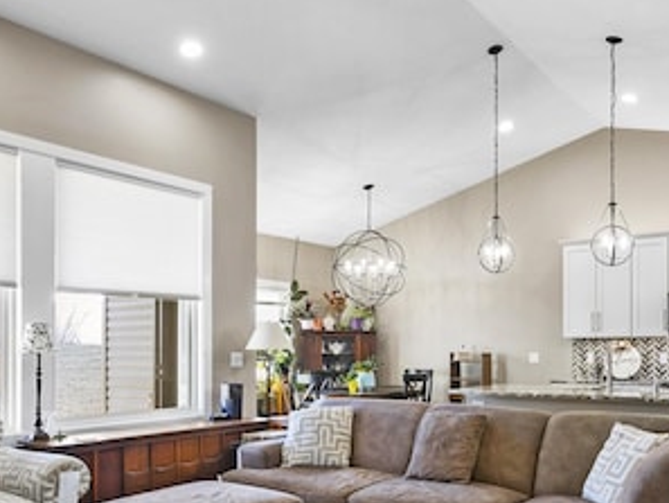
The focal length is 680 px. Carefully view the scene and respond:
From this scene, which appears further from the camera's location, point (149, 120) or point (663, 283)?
point (663, 283)

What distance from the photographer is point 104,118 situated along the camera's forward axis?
4.98 m

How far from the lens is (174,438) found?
475 centimetres

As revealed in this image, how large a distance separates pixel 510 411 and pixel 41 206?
321 centimetres

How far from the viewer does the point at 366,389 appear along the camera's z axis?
819 cm

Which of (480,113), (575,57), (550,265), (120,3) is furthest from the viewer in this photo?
(550,265)

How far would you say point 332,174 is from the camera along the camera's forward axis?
7322 millimetres

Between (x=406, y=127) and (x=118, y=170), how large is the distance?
8.83ft

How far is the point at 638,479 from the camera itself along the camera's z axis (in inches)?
91.4

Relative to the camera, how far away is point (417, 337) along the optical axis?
8.89 meters

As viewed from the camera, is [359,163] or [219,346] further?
[359,163]

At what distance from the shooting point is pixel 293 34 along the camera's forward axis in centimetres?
484

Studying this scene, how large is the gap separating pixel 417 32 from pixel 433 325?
4585mm

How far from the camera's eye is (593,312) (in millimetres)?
7017

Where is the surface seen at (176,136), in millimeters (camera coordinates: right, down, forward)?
(-1161, -836, 5444)

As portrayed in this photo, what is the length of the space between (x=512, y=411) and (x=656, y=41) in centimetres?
270

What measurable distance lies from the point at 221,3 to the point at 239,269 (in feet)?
6.97

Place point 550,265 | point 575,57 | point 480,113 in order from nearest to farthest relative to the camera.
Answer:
point 575,57, point 480,113, point 550,265

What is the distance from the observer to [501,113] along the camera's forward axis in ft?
21.6

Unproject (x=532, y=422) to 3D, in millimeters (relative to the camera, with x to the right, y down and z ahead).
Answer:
(1142, 982, 3694)

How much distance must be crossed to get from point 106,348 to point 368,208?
4.29 metres

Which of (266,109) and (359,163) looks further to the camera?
(359,163)

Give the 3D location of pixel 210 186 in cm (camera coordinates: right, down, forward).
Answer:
(-95, -49, 564)
